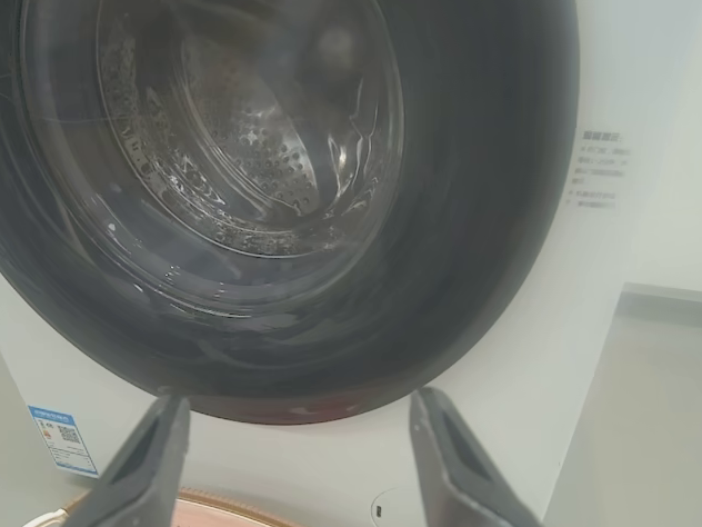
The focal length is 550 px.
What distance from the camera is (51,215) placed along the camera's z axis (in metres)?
0.41

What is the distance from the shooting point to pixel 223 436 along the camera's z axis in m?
0.50

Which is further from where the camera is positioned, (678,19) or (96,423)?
(96,423)

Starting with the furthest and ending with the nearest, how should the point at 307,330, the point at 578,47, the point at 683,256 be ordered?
1. the point at 683,256
2. the point at 307,330
3. the point at 578,47

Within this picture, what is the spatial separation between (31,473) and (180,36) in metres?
0.51

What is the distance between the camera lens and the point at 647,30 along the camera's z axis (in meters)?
0.29

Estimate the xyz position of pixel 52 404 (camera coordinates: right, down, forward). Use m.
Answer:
(-0.301, 0.139, 0.511)

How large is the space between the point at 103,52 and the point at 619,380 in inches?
28.43

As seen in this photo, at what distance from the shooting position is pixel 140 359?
0.43 metres

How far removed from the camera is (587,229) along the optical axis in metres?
0.35

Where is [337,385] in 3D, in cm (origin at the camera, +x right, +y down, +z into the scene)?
(-1.0, 9.0, 39.8)

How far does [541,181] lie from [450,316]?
0.316 feet

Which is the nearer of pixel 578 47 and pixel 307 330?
pixel 578 47

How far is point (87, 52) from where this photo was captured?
40.8 cm

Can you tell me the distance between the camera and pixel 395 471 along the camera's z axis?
18.25 inches

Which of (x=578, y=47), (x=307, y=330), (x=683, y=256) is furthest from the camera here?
(x=683, y=256)

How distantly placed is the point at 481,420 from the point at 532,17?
27.0 cm

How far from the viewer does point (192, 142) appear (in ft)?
1.51

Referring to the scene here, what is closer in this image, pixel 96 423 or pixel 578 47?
pixel 578 47

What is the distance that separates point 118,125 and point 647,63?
35.4 centimetres

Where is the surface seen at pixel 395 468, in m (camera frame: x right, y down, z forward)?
(0.041, 0.178, 0.462)

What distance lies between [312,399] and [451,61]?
242mm

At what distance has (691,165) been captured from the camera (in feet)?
2.72
